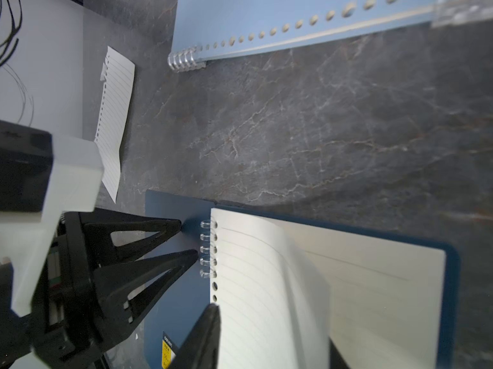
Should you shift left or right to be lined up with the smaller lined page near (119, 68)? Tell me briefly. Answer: Left, judging by the image.
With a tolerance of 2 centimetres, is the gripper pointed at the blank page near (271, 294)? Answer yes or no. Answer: no
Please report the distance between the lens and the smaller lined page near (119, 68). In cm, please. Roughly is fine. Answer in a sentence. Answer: The depth is 33 centimetres.
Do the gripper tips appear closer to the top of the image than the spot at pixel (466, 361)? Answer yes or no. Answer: Yes.
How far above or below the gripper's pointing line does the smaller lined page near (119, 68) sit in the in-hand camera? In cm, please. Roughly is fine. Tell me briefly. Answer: 10 centimetres up.
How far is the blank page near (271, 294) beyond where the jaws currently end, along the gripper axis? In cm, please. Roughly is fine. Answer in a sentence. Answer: I'd say 4 centimetres.
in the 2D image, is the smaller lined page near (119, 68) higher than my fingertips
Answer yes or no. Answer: Yes.
